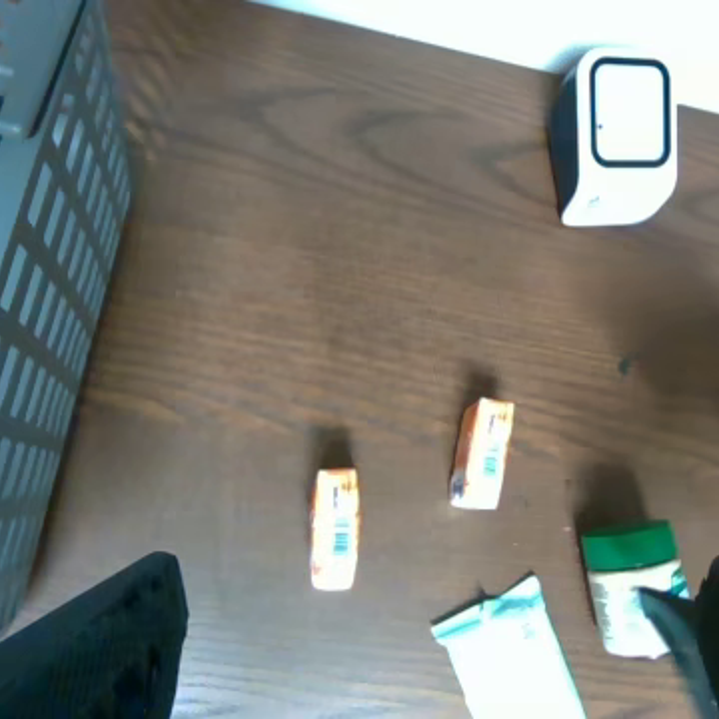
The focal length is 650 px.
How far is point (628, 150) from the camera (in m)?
0.51
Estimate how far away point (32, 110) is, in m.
0.26
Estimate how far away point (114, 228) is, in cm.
41.4
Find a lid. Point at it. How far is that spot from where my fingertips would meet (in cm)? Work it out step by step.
Where the fingertips would meet: pixel (429, 589), depth ≈ 9.5 cm
Lid: pixel (624, 548), depth ≈ 44.9 cm
Ahead = object depth − fingertip depth = 44.9 − 9.5 = 35.4 cm
Right of the fingertips ≈ 13.2 cm
Down from the fingertips ≈ 9.7 cm
Straight-line distance = √(ahead² + right² + down²) = √(35.4² + 13.2² + 9.7²) = 39.0 cm
